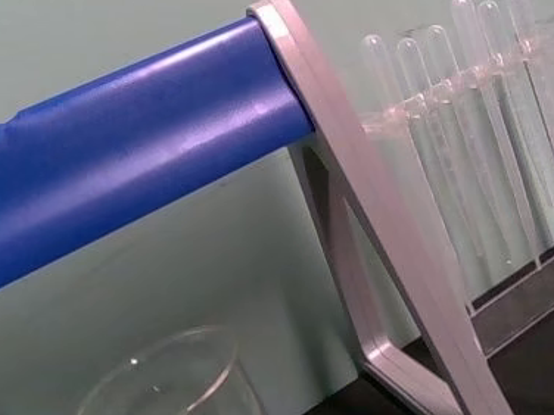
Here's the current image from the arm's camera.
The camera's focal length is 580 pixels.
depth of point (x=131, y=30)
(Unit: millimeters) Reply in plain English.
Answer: Seen from the camera, point (x=131, y=30) lies at a depth of 420 mm.
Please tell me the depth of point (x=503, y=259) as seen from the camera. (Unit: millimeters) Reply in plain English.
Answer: The z-distance from the camera to point (x=503, y=259) is 508 mm.
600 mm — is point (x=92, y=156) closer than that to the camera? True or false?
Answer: True.
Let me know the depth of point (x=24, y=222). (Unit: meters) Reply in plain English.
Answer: The range from the camera to point (x=24, y=222) is 0.262 m.
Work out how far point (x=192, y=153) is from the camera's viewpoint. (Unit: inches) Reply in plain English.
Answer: Point (x=192, y=153) is at a depth of 11.1 in.
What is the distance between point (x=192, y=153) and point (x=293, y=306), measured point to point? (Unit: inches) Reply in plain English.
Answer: Measured in 3D, the distance from point (x=192, y=153) to point (x=293, y=306) is 9.3 in.
